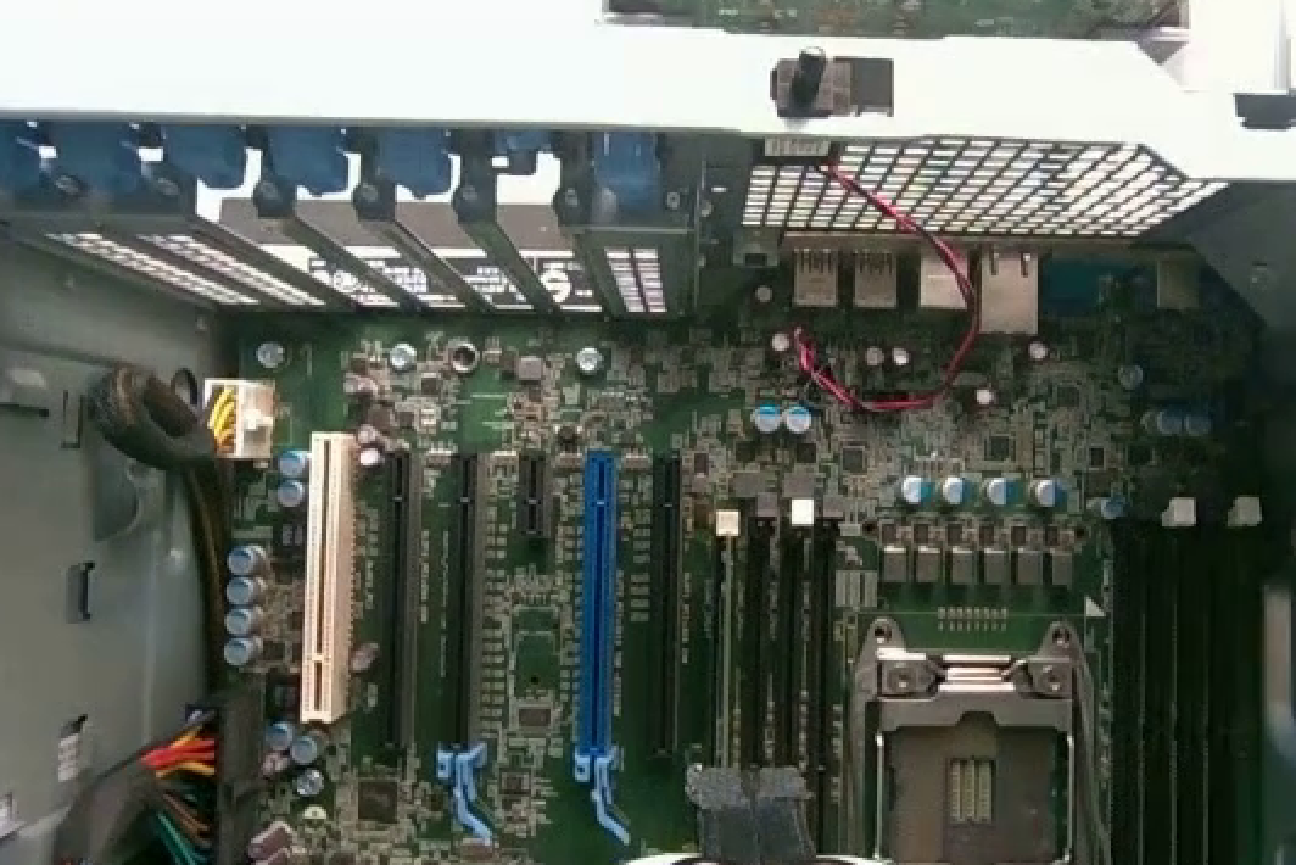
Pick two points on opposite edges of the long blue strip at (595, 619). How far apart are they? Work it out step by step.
Physical size ≈ 11.0 cm
Edges: (591, 451), (601, 827)
Size in pixels = sqrt((601 - 591)^2 + (827 - 451)^2) = 376 px
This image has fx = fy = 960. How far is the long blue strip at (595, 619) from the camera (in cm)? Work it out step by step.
Depth = focal length * physical size / size in pixels = 960 * 11.0 / 376 = 28.1 cm
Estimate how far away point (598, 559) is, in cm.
29.2
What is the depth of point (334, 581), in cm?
28.4
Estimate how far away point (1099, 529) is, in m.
0.300
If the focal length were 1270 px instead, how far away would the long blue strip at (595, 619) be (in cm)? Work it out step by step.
Depth = focal length * physical size / size in pixels = 1270 * 11.0 / 376 = 37.2 cm
